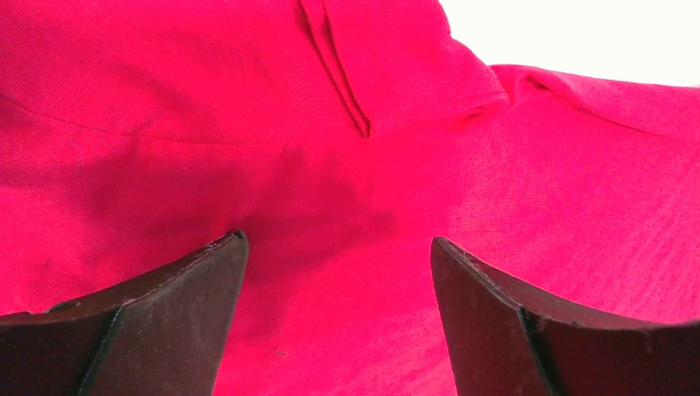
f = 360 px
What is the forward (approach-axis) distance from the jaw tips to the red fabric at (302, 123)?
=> approx. 3.8 cm
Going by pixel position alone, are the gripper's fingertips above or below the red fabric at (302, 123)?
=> below
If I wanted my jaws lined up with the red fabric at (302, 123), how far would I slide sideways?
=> left by 1.4 cm
